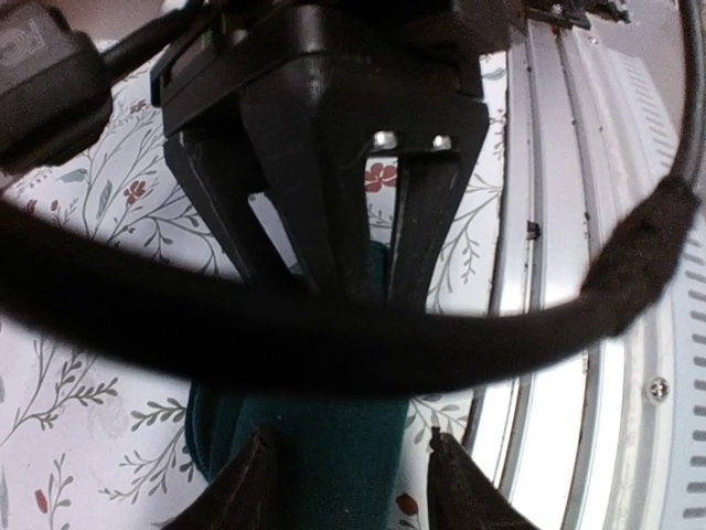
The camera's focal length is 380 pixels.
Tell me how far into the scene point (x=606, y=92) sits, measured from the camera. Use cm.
About 20.1 centimetres.

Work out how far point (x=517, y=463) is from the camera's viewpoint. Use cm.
About 10.8 centimetres.

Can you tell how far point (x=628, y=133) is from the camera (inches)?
About 7.1 inches.

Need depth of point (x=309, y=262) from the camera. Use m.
About 0.075 metres.

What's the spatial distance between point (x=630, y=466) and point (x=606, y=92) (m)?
About 0.230 metres.

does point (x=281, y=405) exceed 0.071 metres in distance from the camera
Yes.

